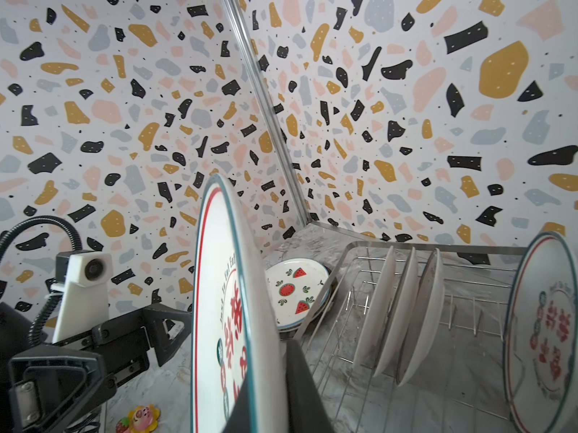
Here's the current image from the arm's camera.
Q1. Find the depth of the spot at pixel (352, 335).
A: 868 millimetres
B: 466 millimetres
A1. B

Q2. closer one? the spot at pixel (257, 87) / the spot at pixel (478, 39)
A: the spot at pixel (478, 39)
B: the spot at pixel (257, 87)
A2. A

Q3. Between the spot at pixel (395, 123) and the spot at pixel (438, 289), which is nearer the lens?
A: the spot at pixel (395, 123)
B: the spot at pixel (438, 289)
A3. B

